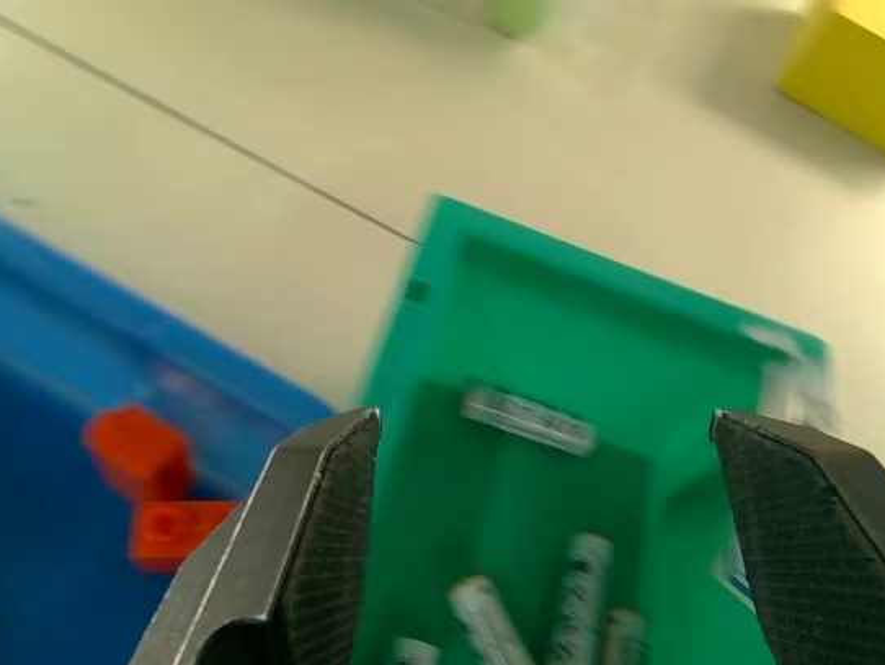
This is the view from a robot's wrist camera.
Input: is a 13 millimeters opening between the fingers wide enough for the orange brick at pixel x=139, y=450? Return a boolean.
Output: false
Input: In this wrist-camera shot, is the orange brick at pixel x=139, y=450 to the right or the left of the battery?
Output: left
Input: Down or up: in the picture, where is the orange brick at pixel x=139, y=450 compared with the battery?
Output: up
